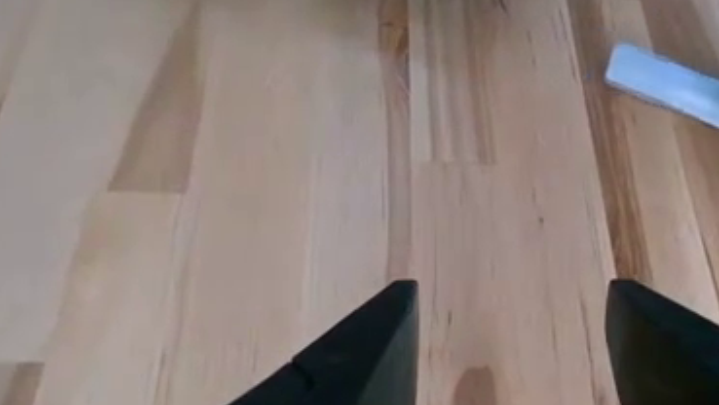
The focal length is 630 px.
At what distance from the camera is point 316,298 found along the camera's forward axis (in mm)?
257

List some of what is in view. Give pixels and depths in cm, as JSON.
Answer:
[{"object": "table", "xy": [684, 205], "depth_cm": 27.5}]

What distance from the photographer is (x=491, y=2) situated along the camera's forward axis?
33.4cm

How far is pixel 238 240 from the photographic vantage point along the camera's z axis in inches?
10.59

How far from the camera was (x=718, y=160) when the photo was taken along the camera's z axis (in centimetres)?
28.7

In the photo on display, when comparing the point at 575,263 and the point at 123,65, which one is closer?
the point at 575,263

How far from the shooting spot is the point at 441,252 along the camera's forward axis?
10.45 inches

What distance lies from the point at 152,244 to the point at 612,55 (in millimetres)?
238

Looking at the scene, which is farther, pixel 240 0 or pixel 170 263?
pixel 240 0

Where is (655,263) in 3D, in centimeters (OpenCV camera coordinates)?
(13.0, 2.7, 26.1)

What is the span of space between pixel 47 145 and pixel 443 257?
0.572ft

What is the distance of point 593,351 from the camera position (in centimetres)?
24.4

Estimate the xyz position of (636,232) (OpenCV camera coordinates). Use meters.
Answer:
(0.124, 0.014, 0.268)

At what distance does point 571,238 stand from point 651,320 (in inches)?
7.65

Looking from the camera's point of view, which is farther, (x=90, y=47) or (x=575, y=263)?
(x=90, y=47)

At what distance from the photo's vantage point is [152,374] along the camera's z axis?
0.244 metres

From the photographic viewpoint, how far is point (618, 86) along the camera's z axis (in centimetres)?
30.6

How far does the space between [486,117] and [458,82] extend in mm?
24
